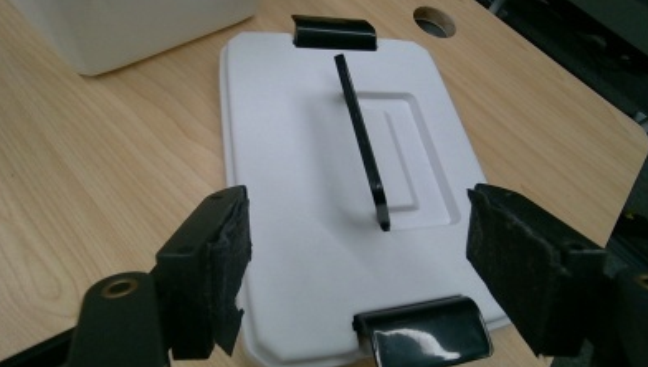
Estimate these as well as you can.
In this picture, how far from the camera is the handle @ (359,134)? A rough figure will do. Depth: 8 inches.
Determine whether the surface at (204,146) is located at a distance greater than 4.5 inches from the camera. Yes.
Which is closest to the camera between the surface at (567,303) and the surface at (106,187)? The surface at (567,303) sits closer.
Which one is closer to the lens, the surface at (609,124) or the surface at (116,237), in this image? That would be the surface at (116,237).
Can you tell how far the surface at (260,38) is from the camera? A rough figure will do. Close to 11 inches.
Work out how far the surface at (48,138) is from the camera's viewpoint. A rough figure will do. The camera is 9 inches from the surface at (48,138).
